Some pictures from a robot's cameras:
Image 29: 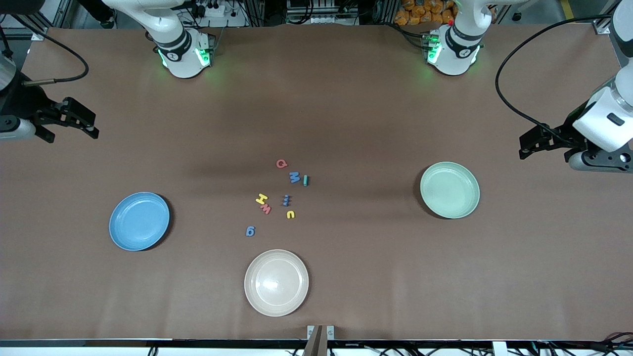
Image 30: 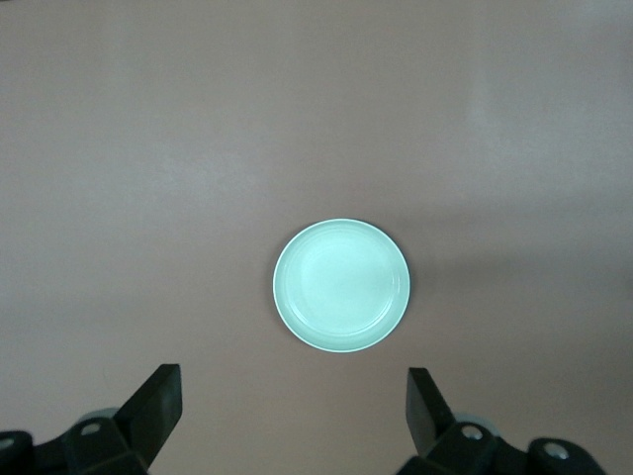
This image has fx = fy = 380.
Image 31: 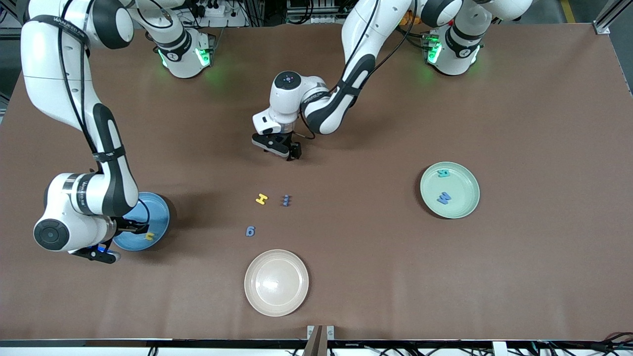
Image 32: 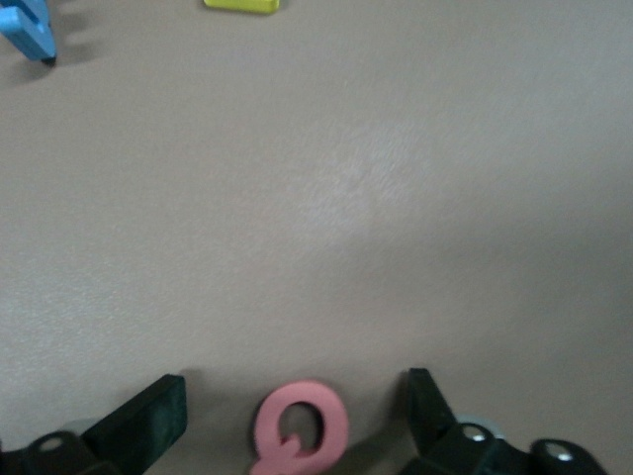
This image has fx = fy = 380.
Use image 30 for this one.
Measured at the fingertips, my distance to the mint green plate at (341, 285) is 42.4 cm.
